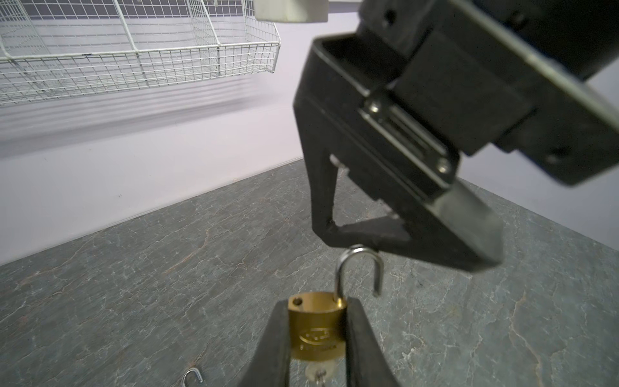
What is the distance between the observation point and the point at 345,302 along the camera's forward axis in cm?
8.8

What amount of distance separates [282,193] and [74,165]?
0.415 meters

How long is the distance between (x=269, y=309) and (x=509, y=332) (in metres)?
0.335

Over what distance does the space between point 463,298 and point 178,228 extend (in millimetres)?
541

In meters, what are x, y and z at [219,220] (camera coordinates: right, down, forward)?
(-0.208, 0.061, 0.481)

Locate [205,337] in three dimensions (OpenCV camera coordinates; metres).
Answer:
(-0.150, 0.189, 0.300)

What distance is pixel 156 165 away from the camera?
0.505 metres

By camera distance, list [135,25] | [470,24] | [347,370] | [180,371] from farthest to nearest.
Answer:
[135,25]
[180,371]
[347,370]
[470,24]

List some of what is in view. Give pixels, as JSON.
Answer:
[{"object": "key", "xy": [314, 372]}]

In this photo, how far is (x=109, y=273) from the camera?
1.255 feet

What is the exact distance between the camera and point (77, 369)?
0.904ft

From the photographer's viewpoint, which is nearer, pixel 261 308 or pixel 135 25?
pixel 261 308

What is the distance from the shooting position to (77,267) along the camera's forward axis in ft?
1.290

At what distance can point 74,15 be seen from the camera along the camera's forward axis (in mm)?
353

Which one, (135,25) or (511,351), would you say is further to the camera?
(135,25)

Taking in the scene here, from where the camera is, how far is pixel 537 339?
0.289m

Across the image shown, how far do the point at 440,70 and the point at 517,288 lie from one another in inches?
17.82

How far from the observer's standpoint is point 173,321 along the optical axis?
1.040ft
